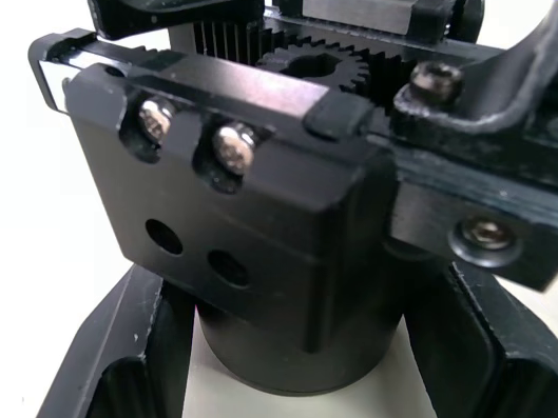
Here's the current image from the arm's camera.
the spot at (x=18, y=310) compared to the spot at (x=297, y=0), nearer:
the spot at (x=297, y=0)
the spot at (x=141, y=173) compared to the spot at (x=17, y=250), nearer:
the spot at (x=141, y=173)
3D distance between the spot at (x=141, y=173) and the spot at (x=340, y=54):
33 mm
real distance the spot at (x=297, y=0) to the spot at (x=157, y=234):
47 mm
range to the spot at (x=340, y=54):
61 mm
